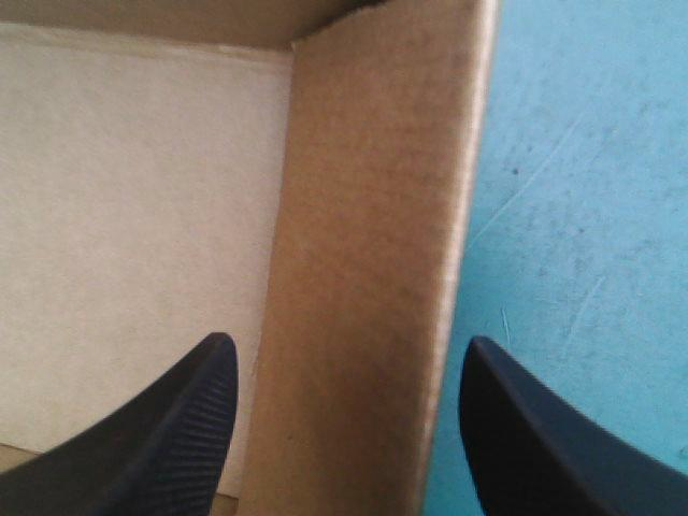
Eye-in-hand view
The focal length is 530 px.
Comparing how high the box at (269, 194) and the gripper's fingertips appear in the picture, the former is higher.
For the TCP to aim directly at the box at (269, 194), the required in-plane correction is 3.0cm to the left and 1.5cm up.
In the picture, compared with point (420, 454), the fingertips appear higher.
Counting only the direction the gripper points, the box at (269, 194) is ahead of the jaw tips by 9.4cm.
